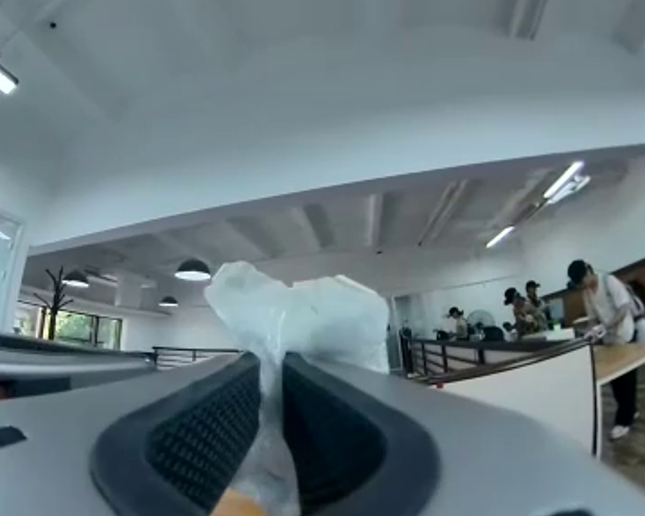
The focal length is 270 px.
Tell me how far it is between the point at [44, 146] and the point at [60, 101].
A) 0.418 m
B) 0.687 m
B)
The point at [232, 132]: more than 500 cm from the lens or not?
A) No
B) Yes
A)
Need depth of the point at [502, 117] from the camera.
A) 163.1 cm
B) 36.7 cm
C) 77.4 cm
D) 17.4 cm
A)
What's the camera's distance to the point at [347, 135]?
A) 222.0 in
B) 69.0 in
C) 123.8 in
B)
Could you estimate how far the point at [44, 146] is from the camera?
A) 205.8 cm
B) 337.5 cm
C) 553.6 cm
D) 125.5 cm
A)
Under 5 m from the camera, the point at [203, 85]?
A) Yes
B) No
A)
